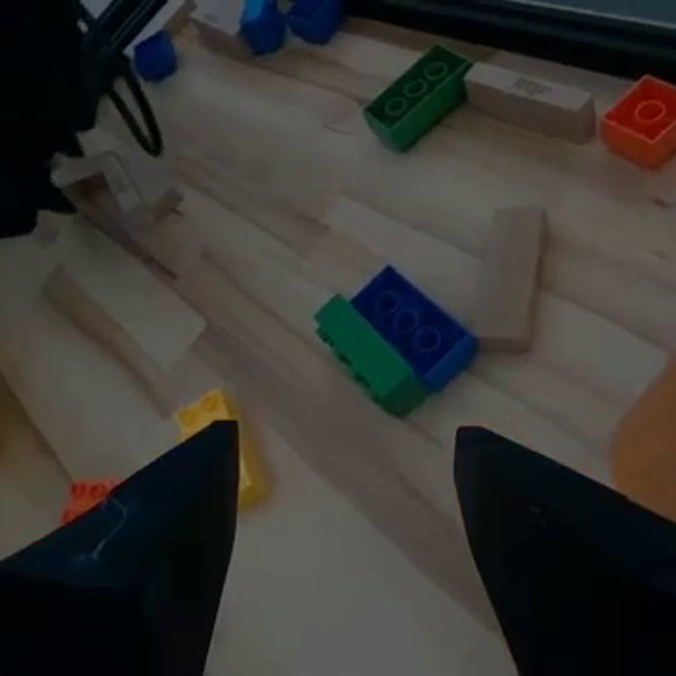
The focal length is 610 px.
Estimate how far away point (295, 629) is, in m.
0.291
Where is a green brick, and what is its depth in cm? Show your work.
Location: (427, 92)
Edge pixels: (380, 135), (465, 58)
Apparent span = sqrt((465 - 380)^2 + (135 - 58)^2) = 115 px
True span: about 7.0 cm
Distance = focal length * true span / apparent span = 610 * 7.0 / 115 = 37.1 cm
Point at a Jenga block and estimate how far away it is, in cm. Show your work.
Location: (502, 312)
Edge pixels: (480, 273), (536, 280)
Apparent span = sqrt((536 - 480)^2 + (280 - 273)^2) = 56 px
True span: about 2.7 cm
Distance = focal length * true span / apparent span = 610 * 2.7 / 56 = 29.4 cm
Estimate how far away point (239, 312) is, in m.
0.392
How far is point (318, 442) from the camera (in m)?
0.328
